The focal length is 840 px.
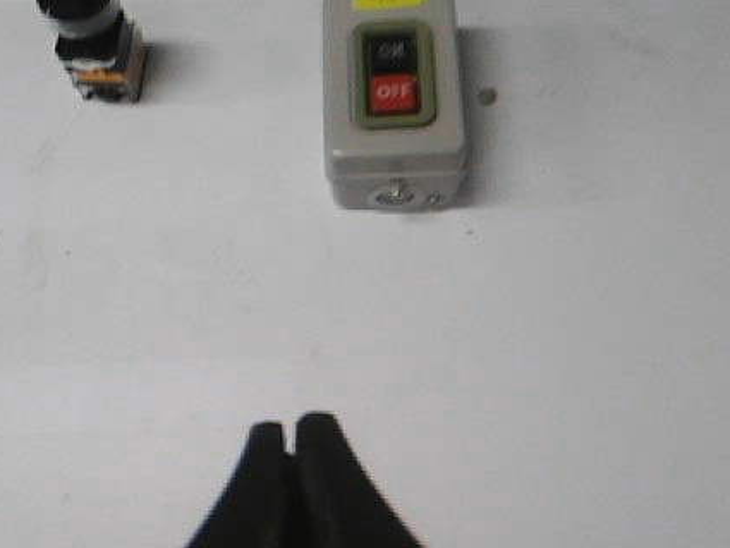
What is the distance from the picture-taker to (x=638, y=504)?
1.092 feet

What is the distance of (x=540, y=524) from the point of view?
33.0cm

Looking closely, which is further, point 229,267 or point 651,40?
point 651,40

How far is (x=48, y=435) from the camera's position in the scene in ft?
1.126

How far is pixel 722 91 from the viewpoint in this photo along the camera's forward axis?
40.7 centimetres

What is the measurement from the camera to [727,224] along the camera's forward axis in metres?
0.380

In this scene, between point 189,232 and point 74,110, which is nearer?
point 189,232

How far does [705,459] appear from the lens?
0.339 metres

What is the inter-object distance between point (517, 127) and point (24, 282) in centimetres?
23.7

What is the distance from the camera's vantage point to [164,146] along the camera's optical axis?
0.398 metres

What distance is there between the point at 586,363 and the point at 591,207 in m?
0.072

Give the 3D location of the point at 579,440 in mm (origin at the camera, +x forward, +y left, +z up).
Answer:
(343, -83, -65)

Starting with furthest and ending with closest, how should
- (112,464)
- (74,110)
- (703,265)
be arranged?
1. (74,110)
2. (703,265)
3. (112,464)

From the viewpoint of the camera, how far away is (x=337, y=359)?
0.357m

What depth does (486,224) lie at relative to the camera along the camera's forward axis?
0.380 meters

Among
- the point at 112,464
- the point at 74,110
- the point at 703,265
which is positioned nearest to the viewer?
the point at 112,464

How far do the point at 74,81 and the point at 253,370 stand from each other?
6.48 inches

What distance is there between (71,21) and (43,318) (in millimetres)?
129

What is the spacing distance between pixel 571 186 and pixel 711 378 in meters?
0.098

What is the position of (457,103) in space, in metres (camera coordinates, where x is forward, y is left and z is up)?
(0.348, -0.037, 0.069)

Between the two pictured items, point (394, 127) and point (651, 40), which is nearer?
point (394, 127)

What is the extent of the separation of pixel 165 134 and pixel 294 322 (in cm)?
11.6

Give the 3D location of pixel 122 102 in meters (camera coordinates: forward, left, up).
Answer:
(0.408, 0.119, 0.085)
